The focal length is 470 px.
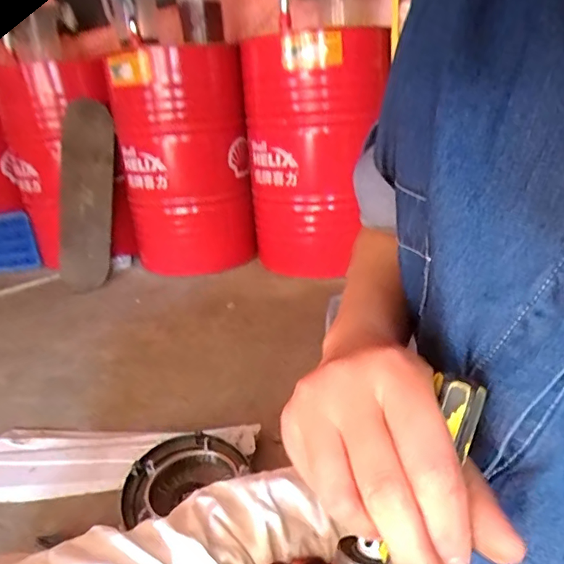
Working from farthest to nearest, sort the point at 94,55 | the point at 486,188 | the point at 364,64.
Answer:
the point at 94,55 → the point at 364,64 → the point at 486,188

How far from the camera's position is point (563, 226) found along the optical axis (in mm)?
191

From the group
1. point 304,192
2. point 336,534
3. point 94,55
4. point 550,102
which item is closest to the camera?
point 550,102

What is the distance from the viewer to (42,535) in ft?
2.611

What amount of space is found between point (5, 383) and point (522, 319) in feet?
4.473

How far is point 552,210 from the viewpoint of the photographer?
0.195 metres

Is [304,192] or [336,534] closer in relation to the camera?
[336,534]

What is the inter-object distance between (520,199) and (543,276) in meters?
0.036

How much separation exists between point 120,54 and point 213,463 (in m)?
1.408

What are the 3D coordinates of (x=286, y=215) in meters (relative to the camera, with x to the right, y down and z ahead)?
(0.015, -0.257, 1.785)

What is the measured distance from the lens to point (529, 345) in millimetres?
193

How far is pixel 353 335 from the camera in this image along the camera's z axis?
0.927ft

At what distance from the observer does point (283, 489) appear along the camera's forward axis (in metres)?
0.356

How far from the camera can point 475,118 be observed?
0.220 m

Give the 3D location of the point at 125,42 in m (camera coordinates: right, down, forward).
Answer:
(-0.553, -0.846, 1.648)

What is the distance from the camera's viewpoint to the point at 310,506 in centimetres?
34.4

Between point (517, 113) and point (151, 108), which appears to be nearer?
point (517, 113)

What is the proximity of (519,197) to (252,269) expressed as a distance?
165.4cm

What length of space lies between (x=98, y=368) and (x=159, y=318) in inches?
11.51

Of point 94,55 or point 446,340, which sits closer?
point 446,340

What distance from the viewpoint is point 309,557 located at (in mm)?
322

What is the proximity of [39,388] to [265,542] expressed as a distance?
1087 mm

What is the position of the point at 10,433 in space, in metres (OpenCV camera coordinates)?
(-0.600, 0.334, 1.028)
